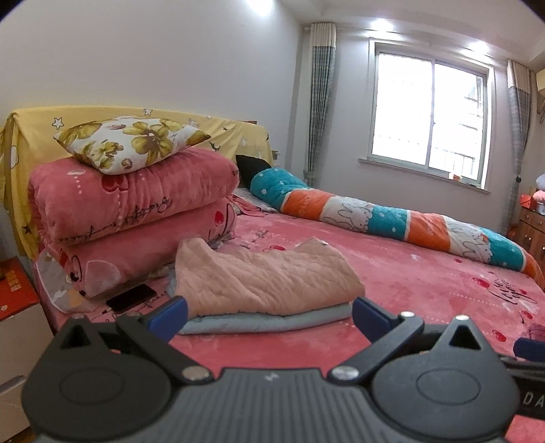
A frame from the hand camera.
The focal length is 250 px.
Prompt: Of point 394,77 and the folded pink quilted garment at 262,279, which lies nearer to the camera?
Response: folded pink quilted garment at 262,279

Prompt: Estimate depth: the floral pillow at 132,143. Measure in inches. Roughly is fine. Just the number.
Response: 20

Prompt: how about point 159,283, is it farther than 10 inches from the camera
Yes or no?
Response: Yes

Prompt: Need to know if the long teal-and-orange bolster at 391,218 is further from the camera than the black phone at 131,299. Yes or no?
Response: Yes

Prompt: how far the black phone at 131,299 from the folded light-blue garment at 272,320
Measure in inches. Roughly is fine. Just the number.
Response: 13

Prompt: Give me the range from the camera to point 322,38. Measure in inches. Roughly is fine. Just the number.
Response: 83

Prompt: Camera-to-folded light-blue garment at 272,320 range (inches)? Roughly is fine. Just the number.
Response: 20

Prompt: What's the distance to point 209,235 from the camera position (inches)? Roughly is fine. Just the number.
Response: 32

